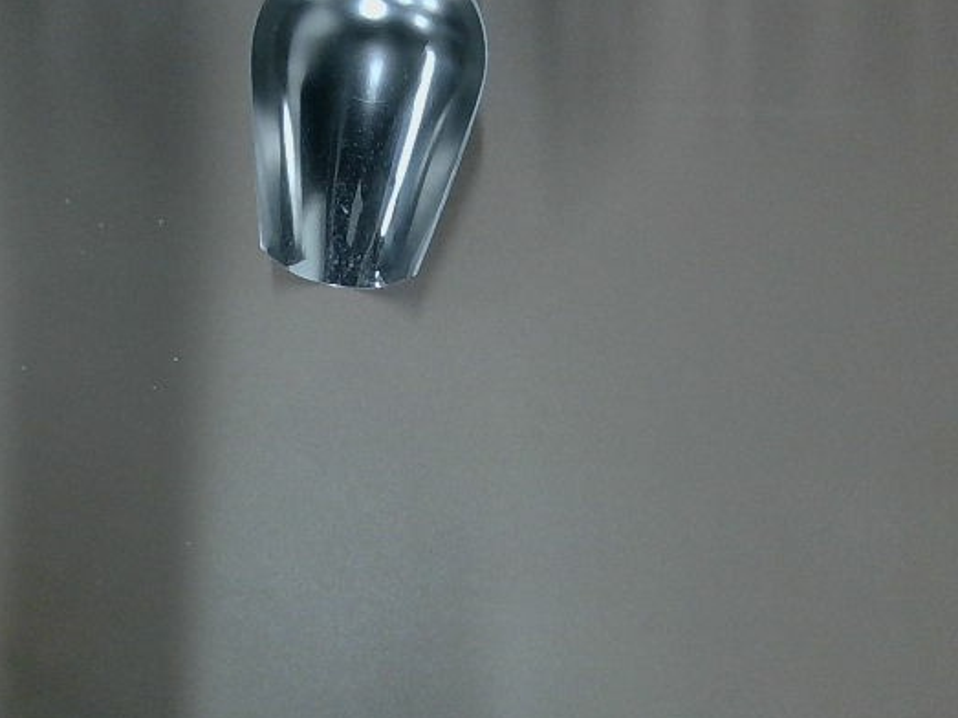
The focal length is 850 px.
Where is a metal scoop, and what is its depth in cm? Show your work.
Location: (367, 43)
Edge pixels: (251, 68), (484, 68)
Apparent size = 484 − 251 = 233 px
Physical size ≈ 9.7 cm
Distance from the camera = focal length × physical size / apparent size = 850 × 9.7 / 233 = 35.4 cm
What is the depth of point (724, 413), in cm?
39.5
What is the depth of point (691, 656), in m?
0.403
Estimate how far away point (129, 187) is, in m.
0.389
